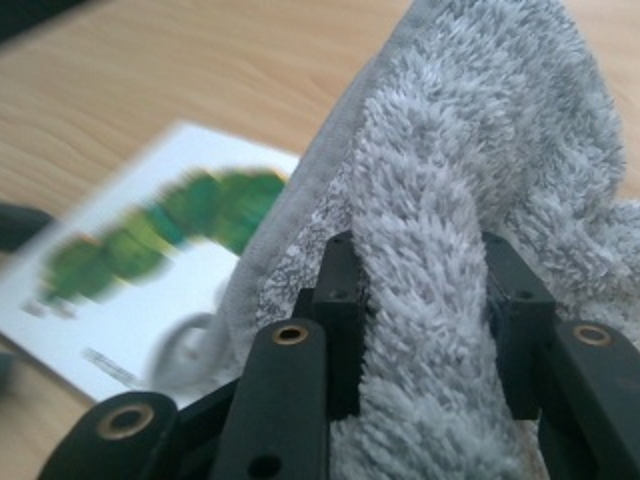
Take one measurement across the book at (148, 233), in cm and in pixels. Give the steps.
Physical span ~ 12.6 cm
Edges: (43, 360), (230, 136)
Span in the image = sqrt((230 - 43)**2 + (360 - 136)**2) = 292 px
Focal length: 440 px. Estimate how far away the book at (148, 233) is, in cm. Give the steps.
Distance from the camera = focal length * physical span / span in the image = 440 * 12.6 / 292 = 19.0 cm
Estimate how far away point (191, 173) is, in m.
0.210
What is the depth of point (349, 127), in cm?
10.4
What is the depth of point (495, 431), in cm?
7.2
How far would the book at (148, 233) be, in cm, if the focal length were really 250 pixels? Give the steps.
Distance from the camera = focal length * physical span / span in the image = 250 * 12.6 / 292 = 10.8 cm
